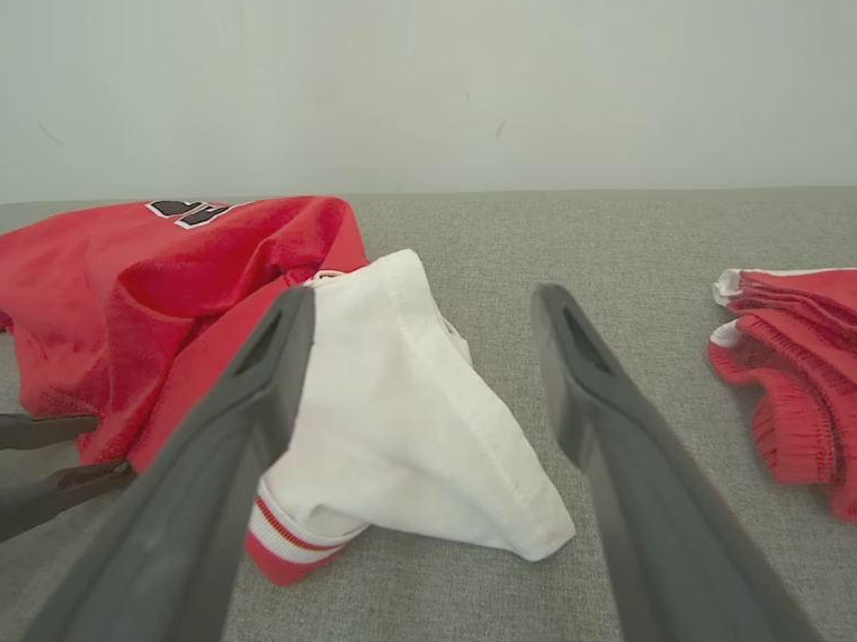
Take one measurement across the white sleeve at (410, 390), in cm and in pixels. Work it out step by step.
True size ≈ 10.3 cm
Edges: (409, 250), (412, 533)
Size in the image = √((412 - 409)² + (533 - 250)²) = 283 px
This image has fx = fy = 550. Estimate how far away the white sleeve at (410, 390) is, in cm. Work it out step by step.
Distance from the camera = focal length · true size / size in the image = 550 · 10.3 / 283 = 20.0 cm
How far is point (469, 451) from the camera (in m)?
0.184
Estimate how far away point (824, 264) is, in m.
0.308
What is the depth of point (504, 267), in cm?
32.5
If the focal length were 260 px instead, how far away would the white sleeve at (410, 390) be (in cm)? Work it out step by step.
Distance from the camera = focal length · true size / size in the image = 260 · 10.3 / 283 = 9.5 cm
